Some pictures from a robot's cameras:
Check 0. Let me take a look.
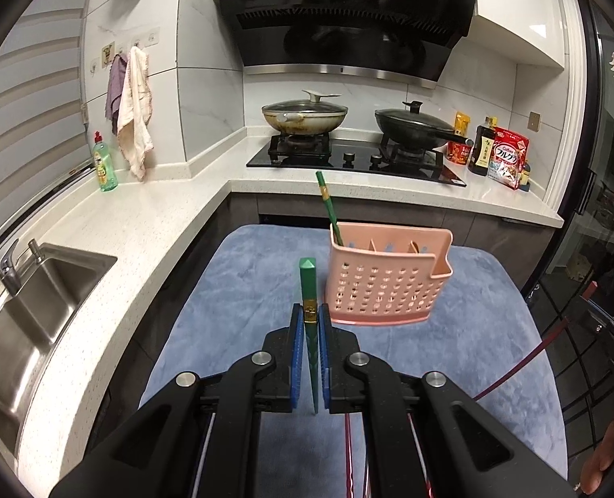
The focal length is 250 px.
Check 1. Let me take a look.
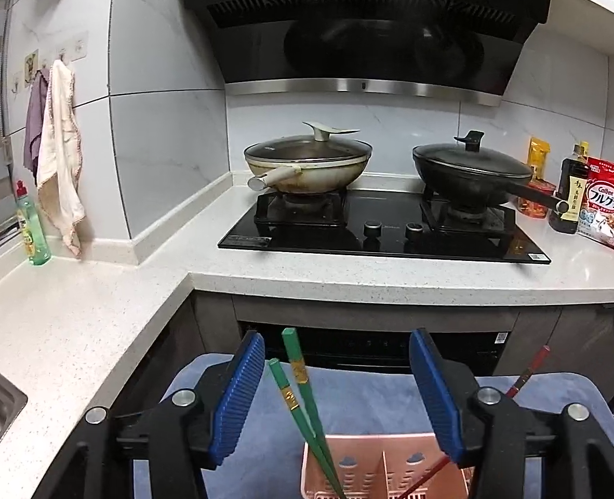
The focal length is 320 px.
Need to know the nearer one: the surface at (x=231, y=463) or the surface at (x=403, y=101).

the surface at (x=231, y=463)

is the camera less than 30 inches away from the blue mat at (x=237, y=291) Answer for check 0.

yes

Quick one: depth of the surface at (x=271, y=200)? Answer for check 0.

approximately 28 inches

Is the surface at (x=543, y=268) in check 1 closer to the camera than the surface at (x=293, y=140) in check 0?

yes

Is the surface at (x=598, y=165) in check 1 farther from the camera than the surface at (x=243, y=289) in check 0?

yes

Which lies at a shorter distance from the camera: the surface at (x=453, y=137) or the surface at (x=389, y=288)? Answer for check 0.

the surface at (x=389, y=288)

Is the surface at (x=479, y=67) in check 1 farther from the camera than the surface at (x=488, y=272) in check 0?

yes

